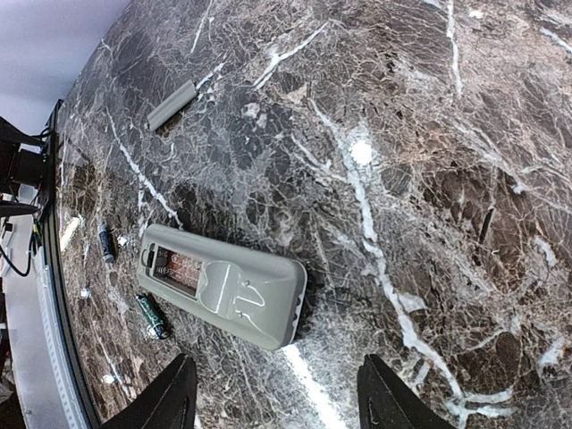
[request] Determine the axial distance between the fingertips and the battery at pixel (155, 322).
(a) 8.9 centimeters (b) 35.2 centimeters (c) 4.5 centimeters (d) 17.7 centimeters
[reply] (a)
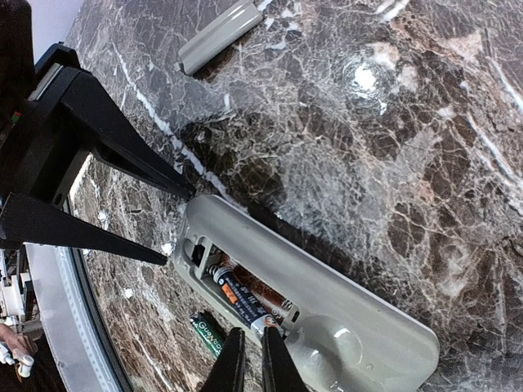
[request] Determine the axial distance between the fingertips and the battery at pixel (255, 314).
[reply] 1.1 centimeters
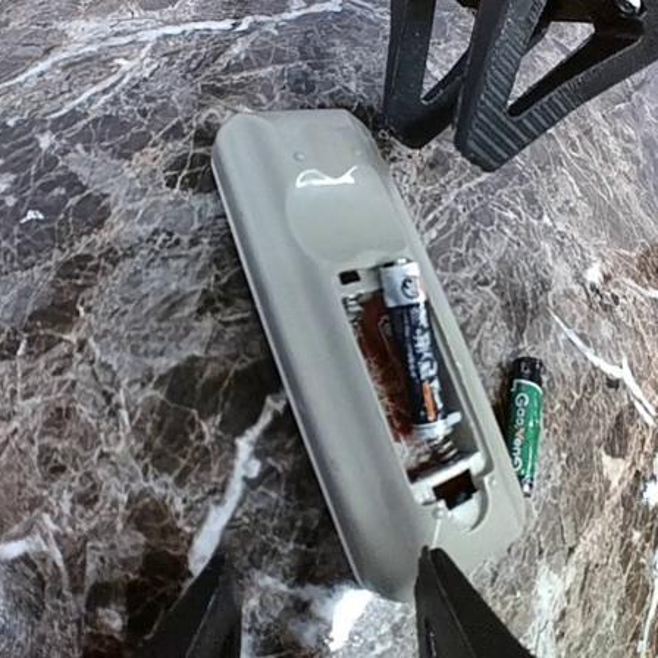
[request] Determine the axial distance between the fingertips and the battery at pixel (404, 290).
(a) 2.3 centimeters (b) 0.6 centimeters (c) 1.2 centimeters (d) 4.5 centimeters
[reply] (d)
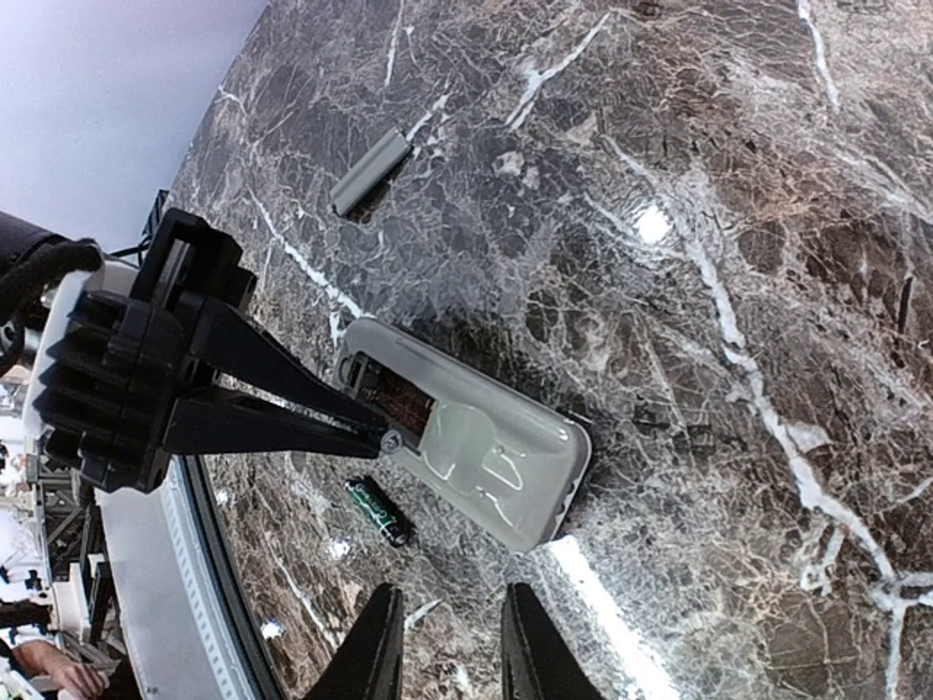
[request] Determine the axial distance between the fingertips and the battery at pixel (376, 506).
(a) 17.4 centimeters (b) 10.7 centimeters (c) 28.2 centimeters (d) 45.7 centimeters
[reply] (b)
